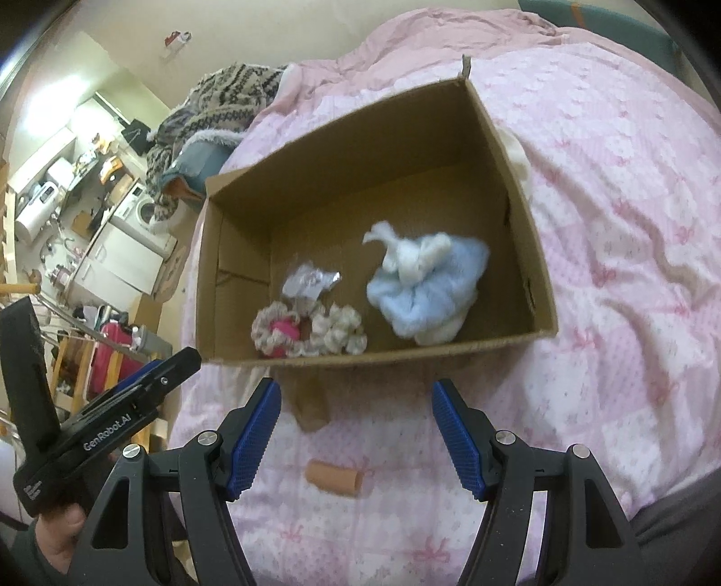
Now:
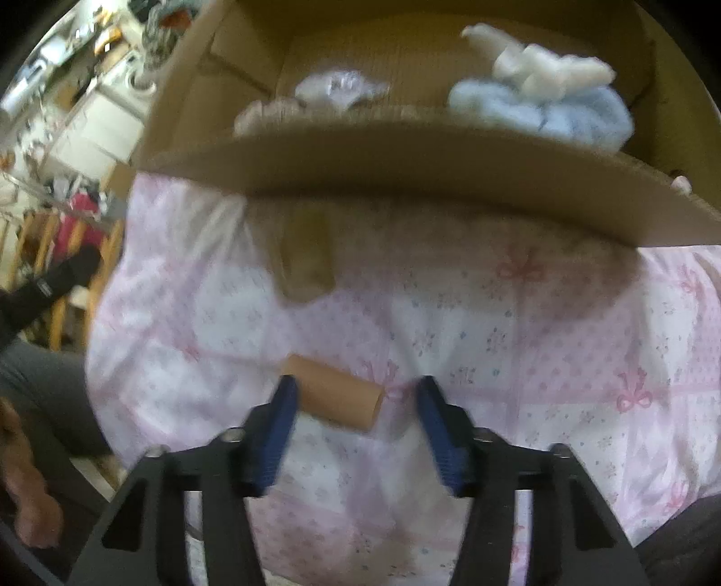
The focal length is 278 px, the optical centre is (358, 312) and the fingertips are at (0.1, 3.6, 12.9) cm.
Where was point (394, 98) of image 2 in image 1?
[344, 286]
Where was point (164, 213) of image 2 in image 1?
[214, 372]
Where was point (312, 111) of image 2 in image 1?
[295, 310]
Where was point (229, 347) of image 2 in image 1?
[276, 460]
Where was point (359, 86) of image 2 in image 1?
[321, 281]
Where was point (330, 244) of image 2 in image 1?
[323, 394]
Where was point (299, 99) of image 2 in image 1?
[286, 300]
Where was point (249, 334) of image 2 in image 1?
[286, 451]
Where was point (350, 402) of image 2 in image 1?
[342, 480]
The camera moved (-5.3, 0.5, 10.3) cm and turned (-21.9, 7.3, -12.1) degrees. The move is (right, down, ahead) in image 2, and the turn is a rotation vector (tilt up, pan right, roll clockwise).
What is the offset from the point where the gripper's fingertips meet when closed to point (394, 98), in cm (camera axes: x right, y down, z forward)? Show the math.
Match in image 1: (344, 286)
Lens distortion: too large to triangulate
Estimated depth ≈ 13.9 cm
Right of the camera ≈ 2.4 cm
Down from the camera ≈ -13.8 cm
From the fingertips = (right, down, depth) − fingertips = (2.4, -13.8, 13.9) − (0.1, 3.6, 12.9) = (2.3, -17.4, 1.0) cm
If I closed now, would that point be between the fingertips? no
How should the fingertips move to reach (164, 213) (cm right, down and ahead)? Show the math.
Match in image 1: (214, 372)
Lens distortion: too large to triangulate
Estimated depth ≈ 20.0 cm
Right of the camera ≈ -18.1 cm
Down from the camera ≈ -9.2 cm
From the fingertips = (right, down, depth) − fingertips = (-18.1, -9.2, 20.0) − (0.1, 3.6, 12.9) = (-18.2, -12.8, 7.1) cm
If I closed now, would that point be between the fingertips? no
